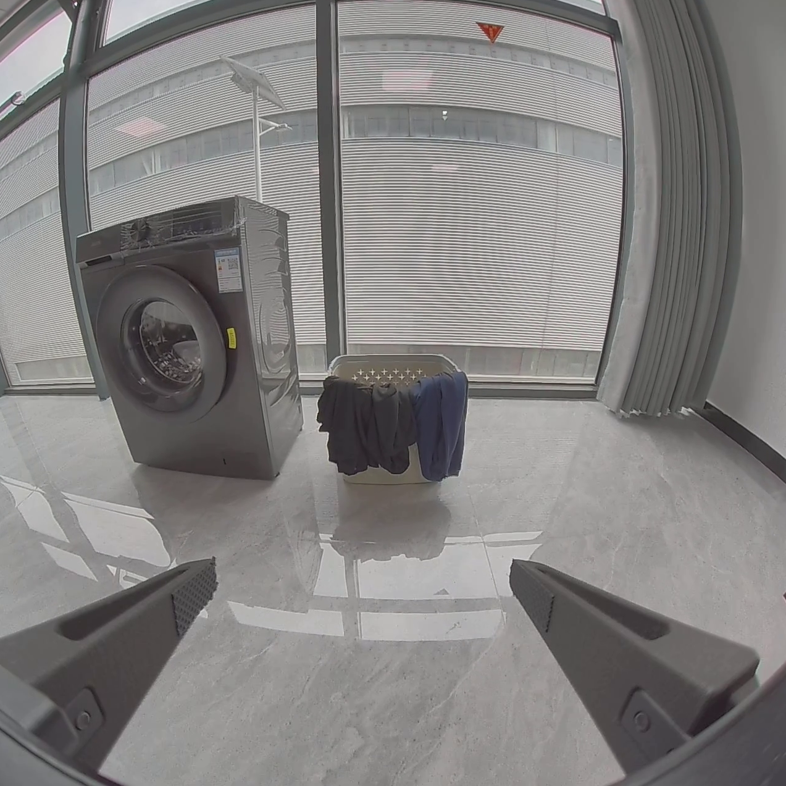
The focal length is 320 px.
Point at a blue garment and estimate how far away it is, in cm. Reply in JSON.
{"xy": [438, 397], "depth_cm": 81.6}
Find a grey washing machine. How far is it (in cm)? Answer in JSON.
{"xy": [187, 288], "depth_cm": 72.2}
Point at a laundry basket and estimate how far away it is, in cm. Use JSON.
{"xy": [405, 370], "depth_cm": 107.4}
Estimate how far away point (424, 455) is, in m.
0.87
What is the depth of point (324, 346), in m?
1.59
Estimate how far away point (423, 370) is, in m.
1.07
